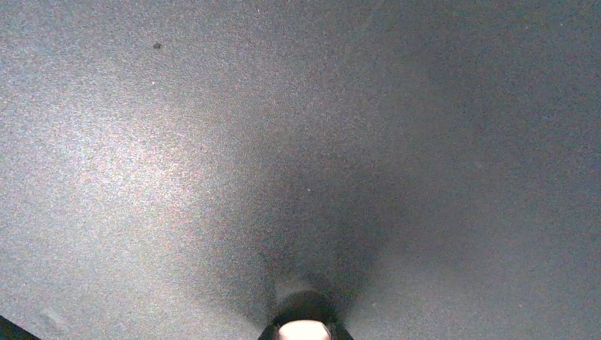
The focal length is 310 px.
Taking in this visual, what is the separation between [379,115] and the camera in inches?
3.71

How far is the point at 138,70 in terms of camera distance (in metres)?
0.091

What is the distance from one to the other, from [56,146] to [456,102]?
0.411ft

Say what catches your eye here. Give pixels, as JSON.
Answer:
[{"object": "small cream-white earbud", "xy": [305, 331]}]

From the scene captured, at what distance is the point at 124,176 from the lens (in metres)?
0.097

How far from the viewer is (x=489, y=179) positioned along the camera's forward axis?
0.323ft

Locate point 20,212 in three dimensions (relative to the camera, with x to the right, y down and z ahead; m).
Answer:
(-0.091, 0.014, 0.100)

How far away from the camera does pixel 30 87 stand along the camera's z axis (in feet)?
0.300

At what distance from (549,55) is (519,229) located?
5.6 cm

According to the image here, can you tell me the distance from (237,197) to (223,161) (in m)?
0.012

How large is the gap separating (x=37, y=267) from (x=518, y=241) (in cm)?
16.4

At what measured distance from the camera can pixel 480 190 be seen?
0.099 m

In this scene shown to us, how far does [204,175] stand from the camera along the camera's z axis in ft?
0.320

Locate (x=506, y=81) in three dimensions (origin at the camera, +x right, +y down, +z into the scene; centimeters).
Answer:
(6.4, -2.7, 9.2)

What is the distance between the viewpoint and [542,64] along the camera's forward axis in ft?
0.299
